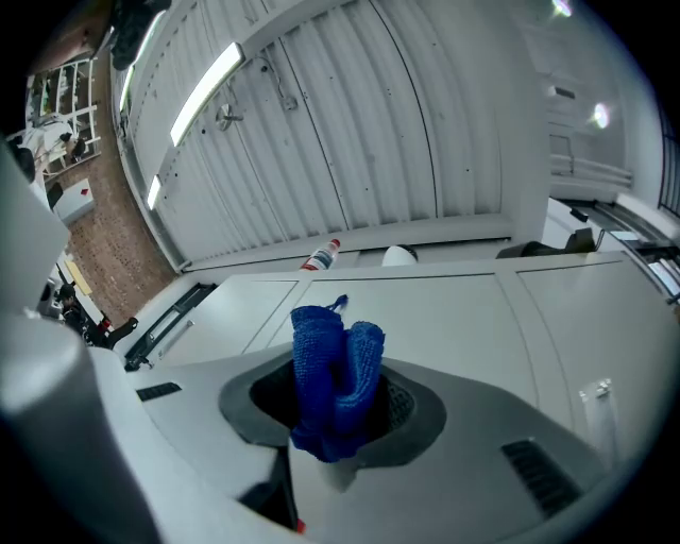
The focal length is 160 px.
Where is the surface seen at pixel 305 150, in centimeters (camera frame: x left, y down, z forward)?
(25.4, -91.6, 108.2)

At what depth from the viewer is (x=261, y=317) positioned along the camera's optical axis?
0.226 m

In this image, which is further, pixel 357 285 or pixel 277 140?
pixel 277 140

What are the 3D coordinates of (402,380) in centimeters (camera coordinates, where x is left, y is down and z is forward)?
(-3.0, 5.4, 6.4)

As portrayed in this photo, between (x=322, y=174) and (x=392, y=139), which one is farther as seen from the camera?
(x=322, y=174)

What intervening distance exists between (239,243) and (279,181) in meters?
1.198

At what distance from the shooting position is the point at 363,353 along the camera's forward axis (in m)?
0.063

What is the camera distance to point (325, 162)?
1.106 m

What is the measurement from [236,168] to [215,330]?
1763mm

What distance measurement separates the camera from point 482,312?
0.122 m

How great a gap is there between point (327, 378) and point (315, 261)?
329 millimetres

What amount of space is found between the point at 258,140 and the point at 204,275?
270.5cm

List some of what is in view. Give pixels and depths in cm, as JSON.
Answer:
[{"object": "cloth", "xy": [335, 384], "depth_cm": 6.8}]

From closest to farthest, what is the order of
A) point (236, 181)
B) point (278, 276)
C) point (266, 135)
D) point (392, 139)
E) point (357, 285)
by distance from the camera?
point (357, 285), point (278, 276), point (392, 139), point (266, 135), point (236, 181)

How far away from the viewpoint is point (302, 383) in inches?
2.55

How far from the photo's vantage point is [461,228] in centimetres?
91.4

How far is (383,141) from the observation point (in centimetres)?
90.7

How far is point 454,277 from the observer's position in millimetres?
171
